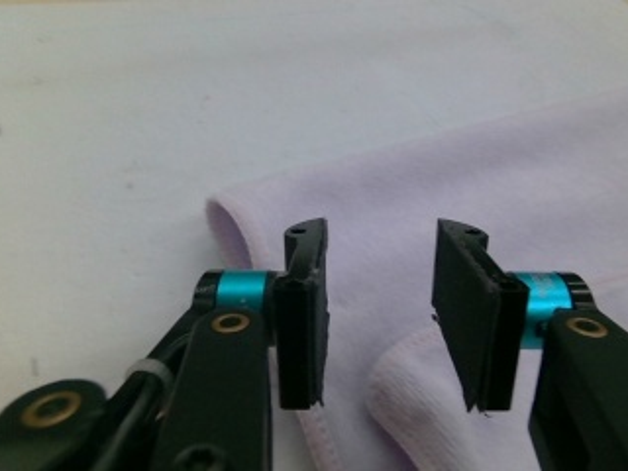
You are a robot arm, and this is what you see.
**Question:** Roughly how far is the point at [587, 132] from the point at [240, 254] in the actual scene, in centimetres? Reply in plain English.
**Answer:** Straight-line distance, the point at [587, 132] to the point at [240, 254]: 21.7 centimetres.

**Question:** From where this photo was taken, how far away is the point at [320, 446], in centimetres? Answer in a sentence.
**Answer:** The distance from the camera to the point at [320, 446] is 12.3 centimetres.

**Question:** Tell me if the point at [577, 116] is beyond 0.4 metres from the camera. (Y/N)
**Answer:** N

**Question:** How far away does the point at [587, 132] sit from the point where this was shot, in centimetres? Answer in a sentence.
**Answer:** Looking through the camera, the point at [587, 132] is about 23.7 centimetres away.

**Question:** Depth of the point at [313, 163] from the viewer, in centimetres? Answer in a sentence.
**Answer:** From where the picture was taken, the point at [313, 163] is about 18.3 centimetres away.

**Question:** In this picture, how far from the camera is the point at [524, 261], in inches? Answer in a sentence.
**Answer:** The camera sees the point at [524, 261] at a depth of 7.0 inches.

